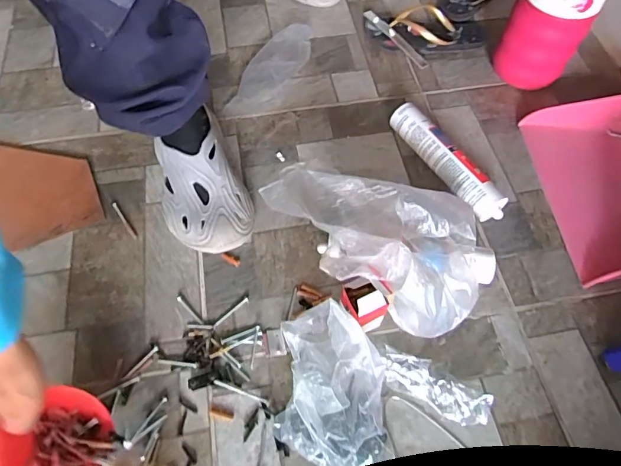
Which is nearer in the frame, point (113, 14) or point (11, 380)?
point (11, 380)

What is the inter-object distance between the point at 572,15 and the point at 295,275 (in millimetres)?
562

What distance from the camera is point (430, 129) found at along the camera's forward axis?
68.0 centimetres

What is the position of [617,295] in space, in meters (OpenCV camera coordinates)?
(0.427, 0.087, 0.614)

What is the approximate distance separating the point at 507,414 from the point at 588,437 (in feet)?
0.299

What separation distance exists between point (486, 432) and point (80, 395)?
0.452 metres

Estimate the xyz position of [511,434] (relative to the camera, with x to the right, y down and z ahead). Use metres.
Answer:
(0.237, 0.236, 0.519)

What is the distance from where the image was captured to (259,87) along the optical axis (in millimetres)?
757

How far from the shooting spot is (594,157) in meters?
0.730

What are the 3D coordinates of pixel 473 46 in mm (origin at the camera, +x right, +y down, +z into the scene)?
(310, -355, 841)

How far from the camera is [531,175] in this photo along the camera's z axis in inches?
27.51

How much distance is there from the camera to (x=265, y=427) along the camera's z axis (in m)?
0.514

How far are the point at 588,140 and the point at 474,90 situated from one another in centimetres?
20.6

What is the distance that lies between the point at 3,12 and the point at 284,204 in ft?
2.762

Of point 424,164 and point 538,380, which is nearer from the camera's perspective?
point 538,380

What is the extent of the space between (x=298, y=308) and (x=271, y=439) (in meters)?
0.159

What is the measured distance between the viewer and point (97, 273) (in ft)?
1.990

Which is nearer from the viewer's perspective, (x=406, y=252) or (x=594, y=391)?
(x=406, y=252)

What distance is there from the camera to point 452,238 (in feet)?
1.783

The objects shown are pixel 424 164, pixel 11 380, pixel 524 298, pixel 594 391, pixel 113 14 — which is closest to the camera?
pixel 11 380

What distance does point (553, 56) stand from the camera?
708 millimetres

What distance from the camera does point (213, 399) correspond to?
20.76 inches

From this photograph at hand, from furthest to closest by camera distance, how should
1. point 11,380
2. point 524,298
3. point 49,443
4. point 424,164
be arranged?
point 424,164 → point 524,298 → point 49,443 → point 11,380
